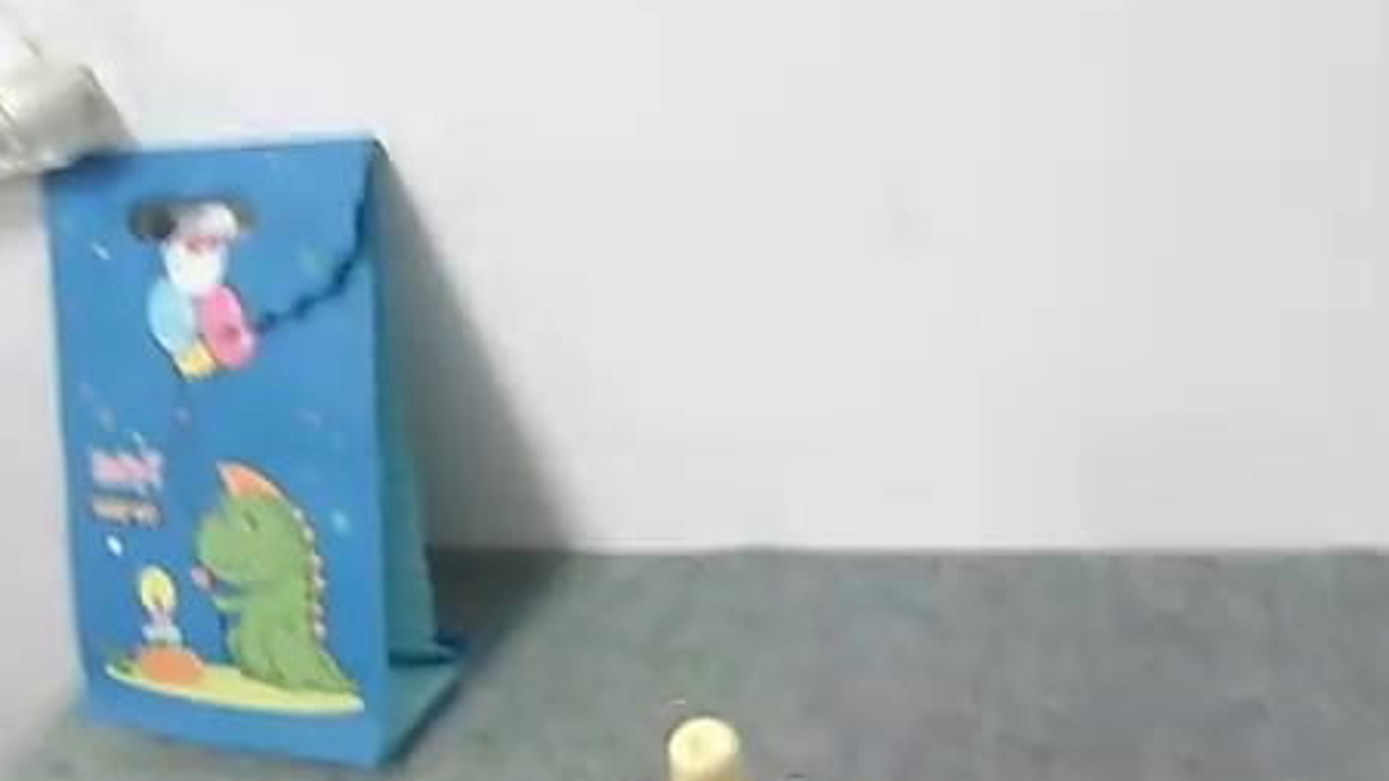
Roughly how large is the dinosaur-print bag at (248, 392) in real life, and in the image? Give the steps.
Physical span ≈ 27.0 cm
Endpoints: (228, 148), (279, 754)
Apparent span = √((279 - 228)² + (754 - 148)²) = 608 px
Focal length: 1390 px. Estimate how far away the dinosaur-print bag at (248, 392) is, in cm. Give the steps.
Distance from the camera = focal length × physical span / apparent span = 1390 × 27.0 / 608 = 61.7 cm
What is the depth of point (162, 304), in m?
0.637
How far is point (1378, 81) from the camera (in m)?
0.431
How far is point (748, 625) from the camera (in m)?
0.620
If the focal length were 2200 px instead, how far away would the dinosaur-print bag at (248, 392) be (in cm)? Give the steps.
Distance from the camera = focal length × physical span / apparent span = 2200 × 27.0 / 608 = 97.7 cm
